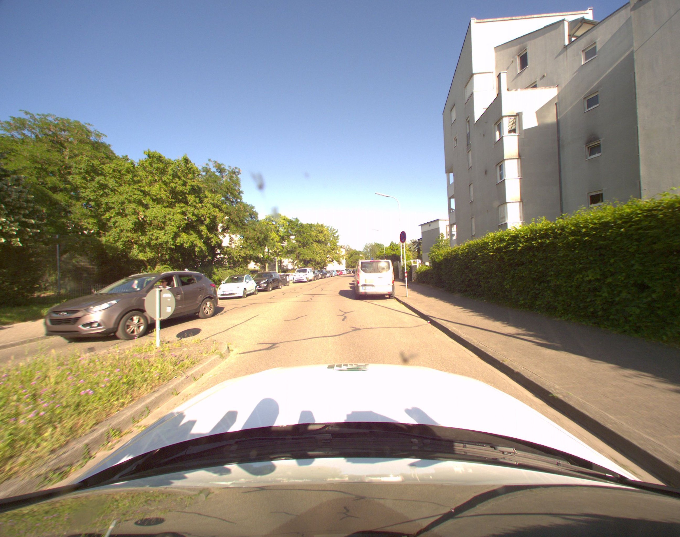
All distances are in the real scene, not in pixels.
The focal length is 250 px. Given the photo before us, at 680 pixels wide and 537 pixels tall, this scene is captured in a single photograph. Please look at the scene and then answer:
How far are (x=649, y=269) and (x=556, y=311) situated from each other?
2273 mm

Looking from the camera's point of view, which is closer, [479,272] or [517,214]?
[479,272]

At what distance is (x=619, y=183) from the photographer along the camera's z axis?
13372mm

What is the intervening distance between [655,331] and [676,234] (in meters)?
1.59

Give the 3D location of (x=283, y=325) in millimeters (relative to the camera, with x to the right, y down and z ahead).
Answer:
(-1726, 1623, 7220)

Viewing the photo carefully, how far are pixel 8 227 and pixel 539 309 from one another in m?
20.0

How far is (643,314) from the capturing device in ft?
14.8

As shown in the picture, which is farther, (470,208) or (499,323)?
(470,208)

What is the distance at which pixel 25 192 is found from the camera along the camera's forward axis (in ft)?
30.9

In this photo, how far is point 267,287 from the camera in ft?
66.3

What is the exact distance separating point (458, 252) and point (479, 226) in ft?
30.4

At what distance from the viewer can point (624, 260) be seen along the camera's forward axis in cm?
478

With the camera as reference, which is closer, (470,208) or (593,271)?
(593,271)

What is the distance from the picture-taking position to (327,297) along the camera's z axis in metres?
14.0

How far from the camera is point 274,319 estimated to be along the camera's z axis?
7977 millimetres

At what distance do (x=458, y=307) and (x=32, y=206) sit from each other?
15.8 m

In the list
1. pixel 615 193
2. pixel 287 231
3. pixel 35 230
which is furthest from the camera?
pixel 287 231

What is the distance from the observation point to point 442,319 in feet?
22.1

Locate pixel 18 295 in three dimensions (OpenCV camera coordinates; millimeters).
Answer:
(-13507, 1182, 10544)

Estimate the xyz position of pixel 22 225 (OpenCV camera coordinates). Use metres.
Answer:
(-11.94, -1.52, 9.41)

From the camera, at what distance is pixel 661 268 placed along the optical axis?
4235 mm

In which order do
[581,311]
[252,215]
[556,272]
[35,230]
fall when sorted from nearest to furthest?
[581,311], [556,272], [35,230], [252,215]

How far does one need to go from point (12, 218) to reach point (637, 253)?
703 inches
